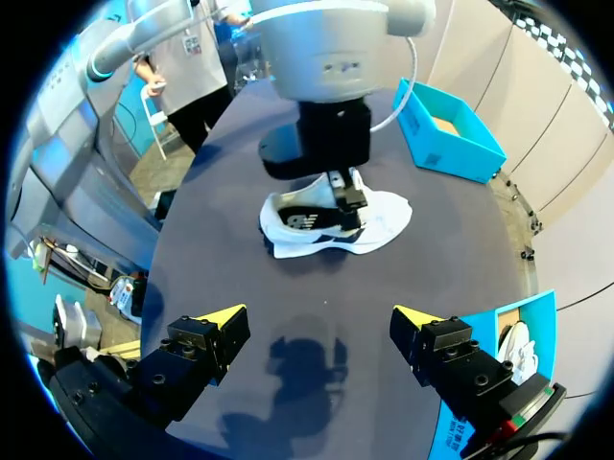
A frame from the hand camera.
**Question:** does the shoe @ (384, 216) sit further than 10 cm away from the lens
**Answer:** Yes.

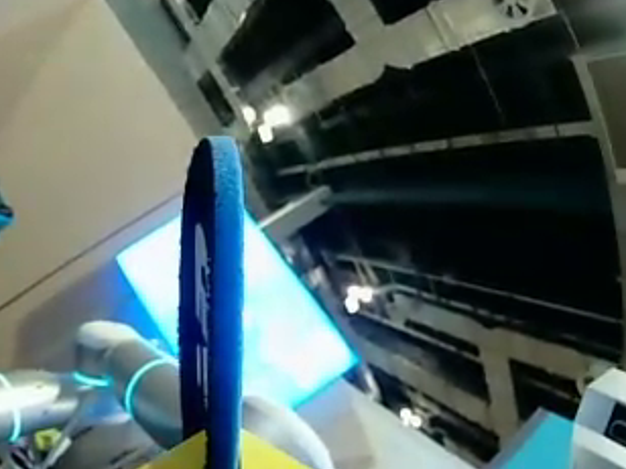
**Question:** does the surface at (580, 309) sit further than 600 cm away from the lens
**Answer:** No.

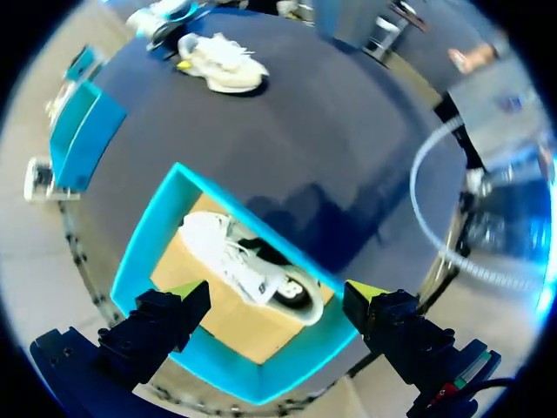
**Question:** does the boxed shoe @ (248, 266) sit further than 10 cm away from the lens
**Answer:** Yes.

